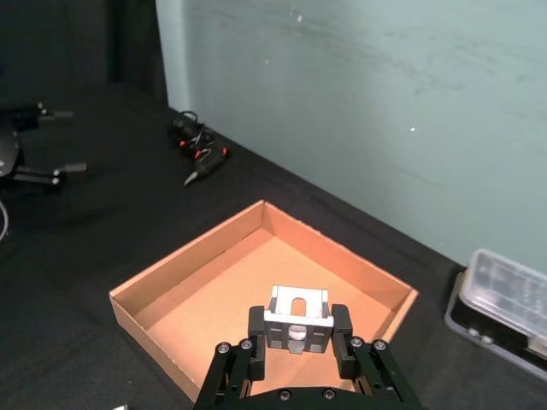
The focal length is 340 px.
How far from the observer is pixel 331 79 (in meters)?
0.739

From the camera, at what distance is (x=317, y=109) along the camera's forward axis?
2.608 ft

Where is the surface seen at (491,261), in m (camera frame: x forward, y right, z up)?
(0.358, 0.235, -0.060)

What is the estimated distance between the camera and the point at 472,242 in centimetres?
67.4

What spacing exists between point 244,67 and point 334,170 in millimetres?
369

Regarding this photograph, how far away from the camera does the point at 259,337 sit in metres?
0.144

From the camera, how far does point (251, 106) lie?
940mm

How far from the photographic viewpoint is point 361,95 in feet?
2.314

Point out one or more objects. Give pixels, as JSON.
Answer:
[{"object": "angle iron", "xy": [298, 319]}]

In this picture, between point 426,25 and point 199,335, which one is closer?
point 199,335

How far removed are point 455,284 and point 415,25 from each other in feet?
1.504

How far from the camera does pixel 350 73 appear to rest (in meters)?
0.702

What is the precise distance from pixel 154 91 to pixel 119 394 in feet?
2.908

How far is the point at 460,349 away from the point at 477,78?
0.451 m

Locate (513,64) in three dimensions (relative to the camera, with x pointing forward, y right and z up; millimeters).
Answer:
(519, 374, 220)

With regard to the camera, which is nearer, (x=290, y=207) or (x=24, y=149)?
(x=290, y=207)

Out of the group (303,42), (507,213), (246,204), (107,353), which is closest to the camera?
(107,353)

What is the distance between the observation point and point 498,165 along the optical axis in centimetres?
58.5
